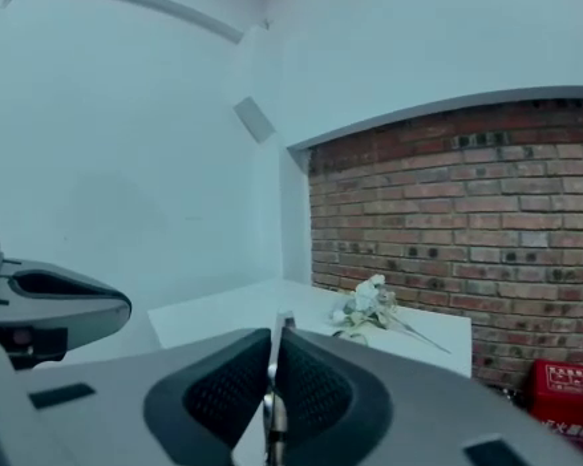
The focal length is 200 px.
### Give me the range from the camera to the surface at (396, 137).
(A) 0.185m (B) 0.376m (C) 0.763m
(C)

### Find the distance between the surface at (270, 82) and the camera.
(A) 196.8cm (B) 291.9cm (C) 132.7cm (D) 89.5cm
(D)

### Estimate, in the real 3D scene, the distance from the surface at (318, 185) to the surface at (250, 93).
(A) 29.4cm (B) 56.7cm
(B)

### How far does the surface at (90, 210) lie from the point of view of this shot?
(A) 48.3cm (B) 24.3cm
(A)

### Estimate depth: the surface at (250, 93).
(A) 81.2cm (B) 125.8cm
(A)

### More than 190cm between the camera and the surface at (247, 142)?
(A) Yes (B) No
(B)

